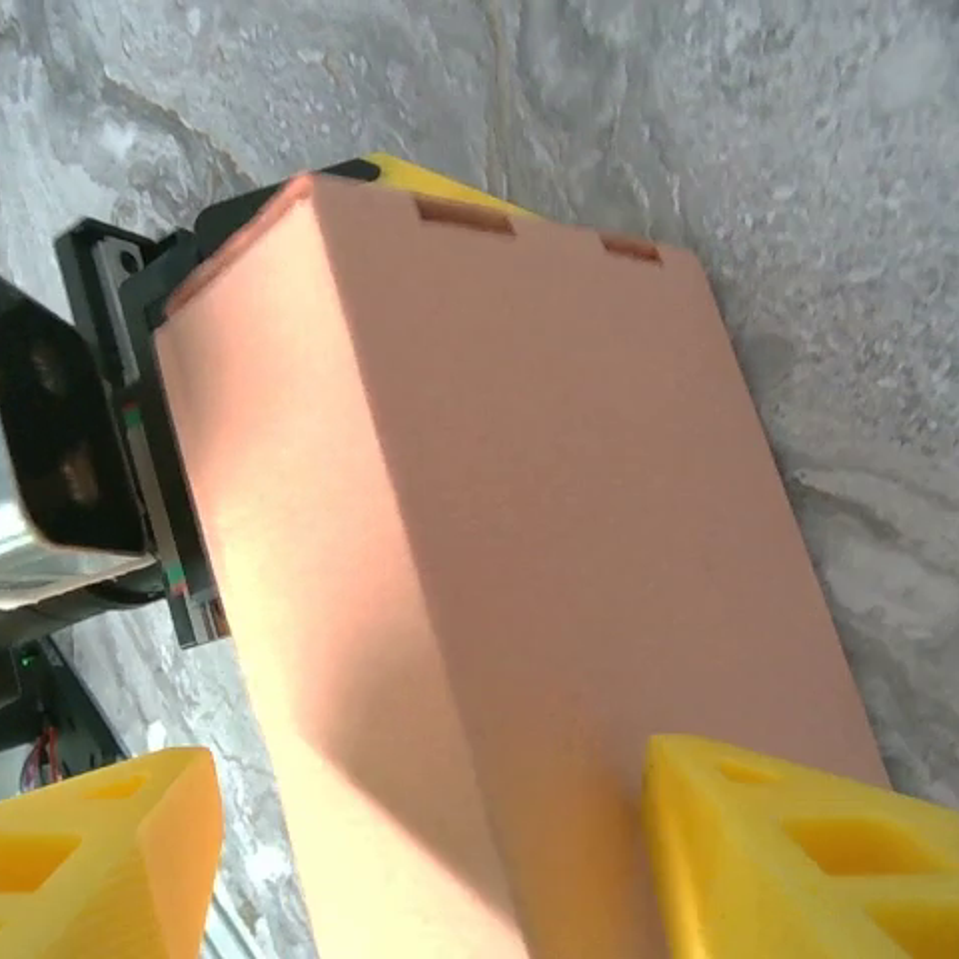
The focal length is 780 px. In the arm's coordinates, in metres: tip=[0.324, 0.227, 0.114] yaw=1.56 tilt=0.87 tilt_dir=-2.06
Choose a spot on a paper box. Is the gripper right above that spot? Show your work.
Paper box: at (520, 520)
Where the gripper would land: (429, 775)
Error right in the picture ≈ 0.001 m
Error up in the picture ≈ 0.029 m
Picture right, in the arm's axes = (cos(yaw), sin(yaw)) = (cos(1.56), sin(1.56)) = (0.011, 1.000)
Picture up, in the arm's axes = (-sin(yaw), cos(yaw)) = (-1.000, 0.011)
Move = error right × picture right + error up × picture up = 0.001 × (0.011, 1.000) + 0.029 × (-1.000, 0.011) = (-0.029, 0.001) m
Goal = tip + move = (0.324, 0.227) + (-0.029, 0.001) = (0.295, 0.228) m
Length of the move = √((-0.029)² + 0.001²) = 0.029 m
Lined up (within 0.02 m)? 0.029 ≥ 0.02, so no
